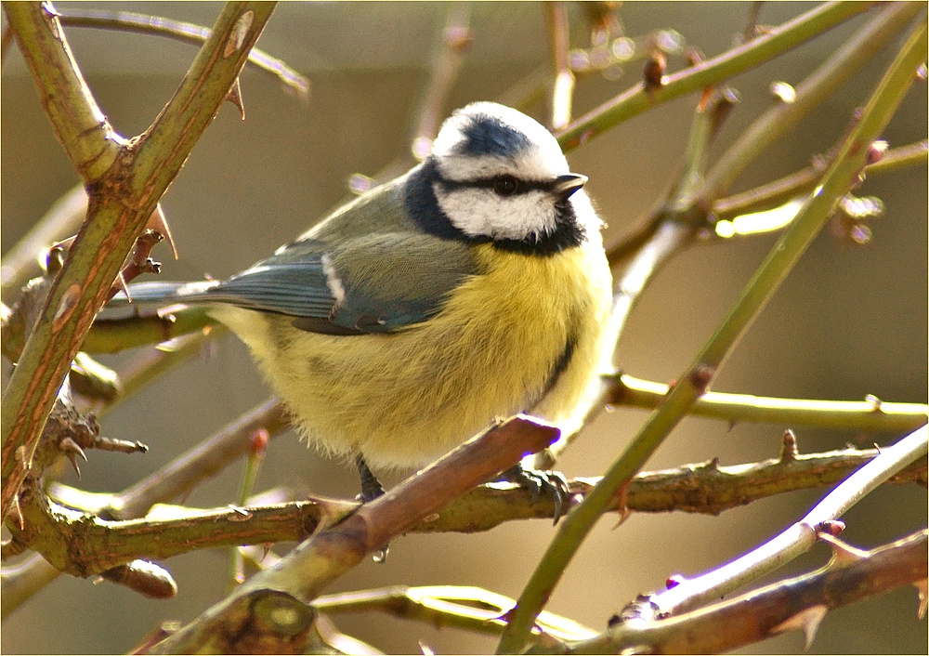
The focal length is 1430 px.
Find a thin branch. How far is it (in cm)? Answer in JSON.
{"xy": [466, 513], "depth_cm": 26.8}
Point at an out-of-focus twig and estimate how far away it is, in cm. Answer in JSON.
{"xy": [179, 34], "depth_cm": 25.8}
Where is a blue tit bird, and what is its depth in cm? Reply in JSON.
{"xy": [431, 299], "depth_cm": 32.4}
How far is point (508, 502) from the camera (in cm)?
27.6
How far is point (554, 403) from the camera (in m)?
0.32
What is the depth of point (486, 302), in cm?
31.9
